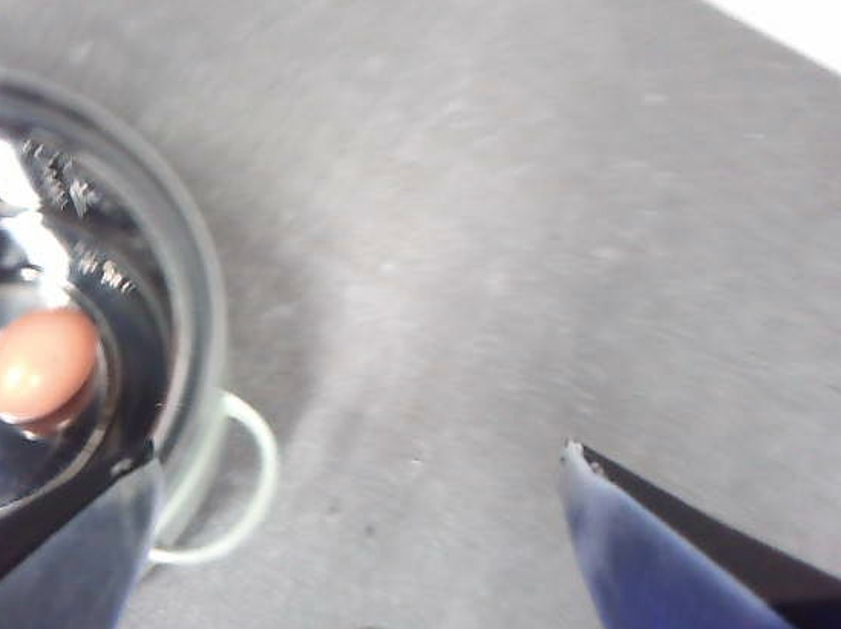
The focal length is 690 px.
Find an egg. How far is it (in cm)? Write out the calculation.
Pixel: (35, 365)
Opposite edges: (3, 328), (73, 397)
Span in the image = √((73 − 3)² + (397 − 328)²) = 98 px
True span ≈ 5.2 cm
Depth = focal length × true span ÷ span in the image = 690 × 5.2 ÷ 98 = 36.6 cm
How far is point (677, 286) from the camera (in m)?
0.489
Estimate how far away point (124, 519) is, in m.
0.110
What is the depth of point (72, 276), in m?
0.379
